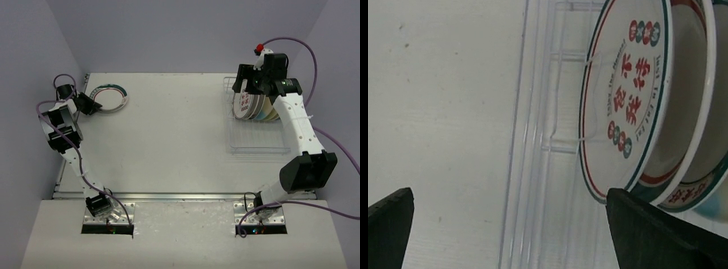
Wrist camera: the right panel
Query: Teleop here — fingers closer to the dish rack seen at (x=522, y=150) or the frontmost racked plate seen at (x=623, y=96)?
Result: The frontmost racked plate
